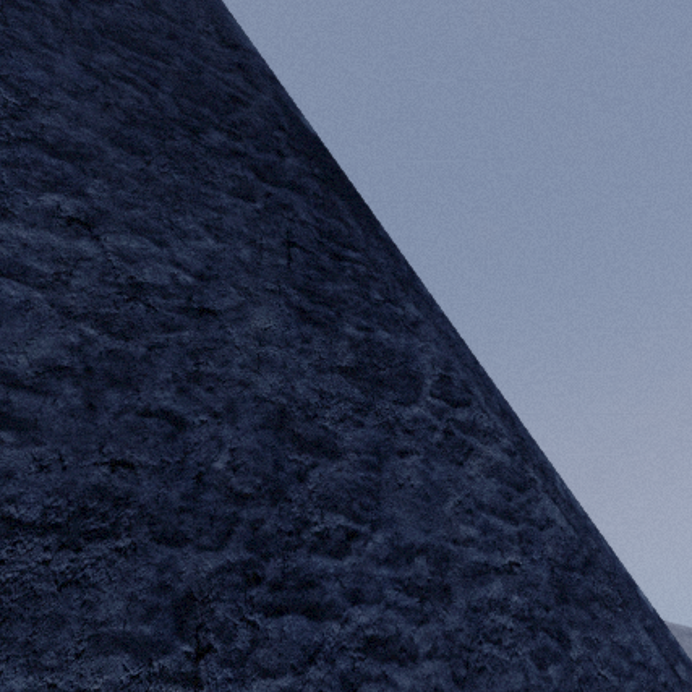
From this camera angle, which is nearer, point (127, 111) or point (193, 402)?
point (193, 402)

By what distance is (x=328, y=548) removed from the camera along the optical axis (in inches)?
81.4

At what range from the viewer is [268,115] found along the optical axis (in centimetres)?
315

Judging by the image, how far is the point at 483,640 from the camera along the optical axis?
221 cm

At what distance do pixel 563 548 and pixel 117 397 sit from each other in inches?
93.3

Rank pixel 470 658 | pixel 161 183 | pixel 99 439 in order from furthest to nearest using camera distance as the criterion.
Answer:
pixel 161 183 > pixel 470 658 > pixel 99 439

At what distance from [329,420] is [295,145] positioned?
1703 mm

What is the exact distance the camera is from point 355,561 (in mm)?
2098

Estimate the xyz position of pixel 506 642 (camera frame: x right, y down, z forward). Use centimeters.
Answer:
(75, 139, 226)

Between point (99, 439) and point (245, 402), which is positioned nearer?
point (99, 439)

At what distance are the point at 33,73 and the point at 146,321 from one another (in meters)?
1.27

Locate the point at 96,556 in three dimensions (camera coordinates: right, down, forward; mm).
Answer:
(-820, 701, 1675)

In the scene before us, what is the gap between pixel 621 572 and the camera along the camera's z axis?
292 cm

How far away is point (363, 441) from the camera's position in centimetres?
241

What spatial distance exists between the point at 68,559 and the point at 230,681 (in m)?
0.67

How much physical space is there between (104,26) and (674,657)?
4.58m

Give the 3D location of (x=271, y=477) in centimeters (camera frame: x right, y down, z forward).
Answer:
(-30, 55, 210)

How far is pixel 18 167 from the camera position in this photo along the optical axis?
7.28 ft

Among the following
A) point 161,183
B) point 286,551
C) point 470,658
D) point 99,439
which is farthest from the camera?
point 161,183

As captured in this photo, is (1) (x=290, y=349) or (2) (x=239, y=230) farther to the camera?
(2) (x=239, y=230)

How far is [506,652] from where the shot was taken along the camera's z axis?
224cm

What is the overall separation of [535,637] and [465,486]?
785 millimetres

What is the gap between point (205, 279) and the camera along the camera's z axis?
240cm
